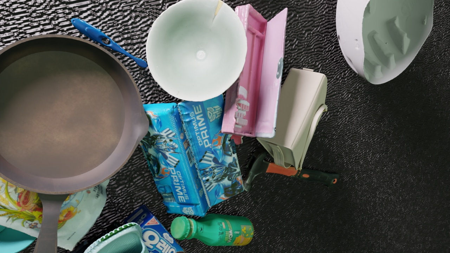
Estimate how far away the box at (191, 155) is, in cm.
60.2
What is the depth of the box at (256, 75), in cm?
58.2
